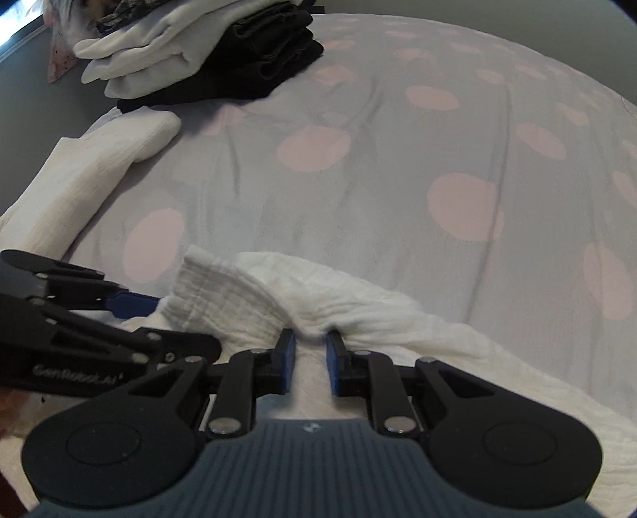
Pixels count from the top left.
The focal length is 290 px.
Query: Say the depth of the point at column 138, row 138.
Result: 27.2 cm
Query: Which has the larger depth value, the folded white cloth at pixel column 100, row 159 or the garment at pixel column 378, row 315?
Result: The folded white cloth
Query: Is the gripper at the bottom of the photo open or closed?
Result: The gripper is open, with a gap between its two fingertips.
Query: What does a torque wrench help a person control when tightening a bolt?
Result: How much turning force is applied
Query: Which is at less depth: the point at column 369, row 133 or the point at column 548, row 238?
Result: The point at column 548, row 238
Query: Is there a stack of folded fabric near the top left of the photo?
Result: Yes
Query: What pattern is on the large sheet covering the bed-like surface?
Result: Pale pink dots
